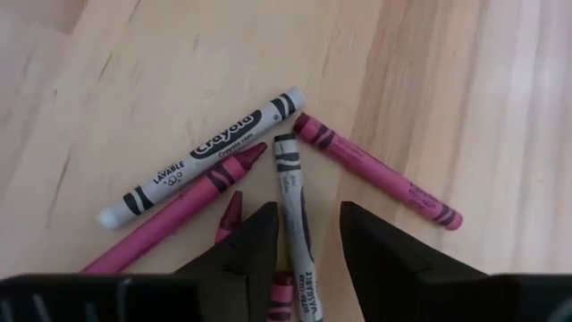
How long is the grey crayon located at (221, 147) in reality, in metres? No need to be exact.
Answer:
approx. 0.08 metres
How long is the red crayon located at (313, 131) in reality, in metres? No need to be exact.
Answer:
approx. 0.08 metres
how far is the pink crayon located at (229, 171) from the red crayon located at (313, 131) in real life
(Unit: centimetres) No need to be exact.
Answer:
approx. 3 centimetres
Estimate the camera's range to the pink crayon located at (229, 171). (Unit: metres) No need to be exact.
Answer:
approx. 0.10 metres
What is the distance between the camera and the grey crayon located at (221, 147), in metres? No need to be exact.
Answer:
approx. 0.10 metres
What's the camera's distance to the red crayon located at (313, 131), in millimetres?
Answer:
approx. 108 millimetres
